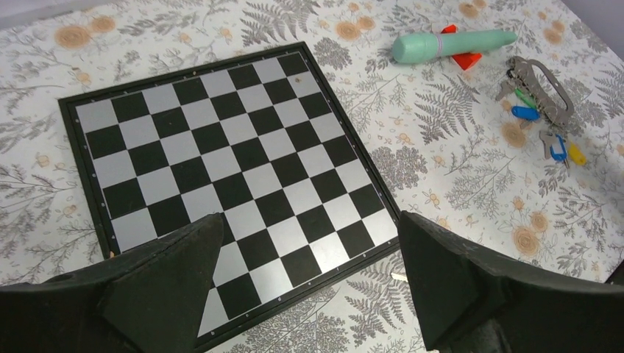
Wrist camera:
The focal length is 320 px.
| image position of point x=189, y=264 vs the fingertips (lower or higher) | lower |
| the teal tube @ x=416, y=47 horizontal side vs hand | right |
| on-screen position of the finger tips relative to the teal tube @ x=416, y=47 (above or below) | below |
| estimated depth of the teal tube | 18.8 in |
